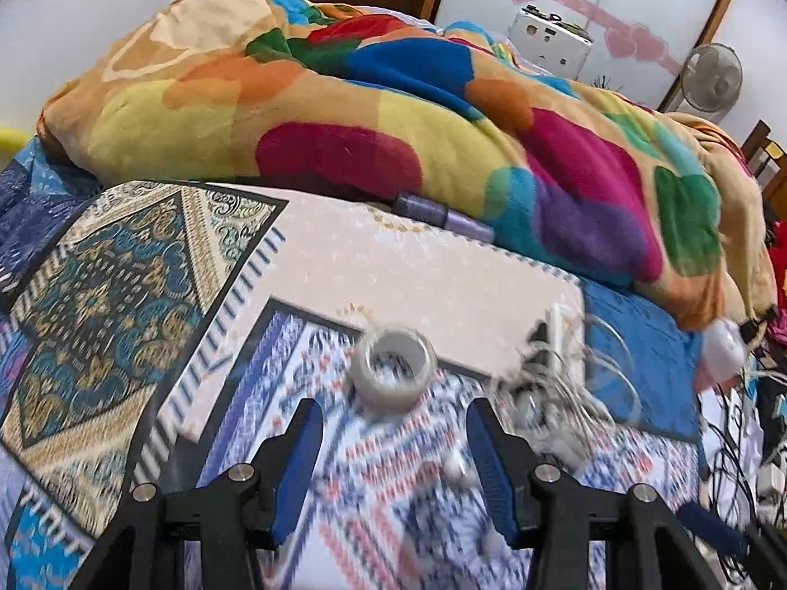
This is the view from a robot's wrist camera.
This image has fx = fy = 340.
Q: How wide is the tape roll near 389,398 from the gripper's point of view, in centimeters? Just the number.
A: 3.8
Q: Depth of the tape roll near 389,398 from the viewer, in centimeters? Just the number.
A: 14.6
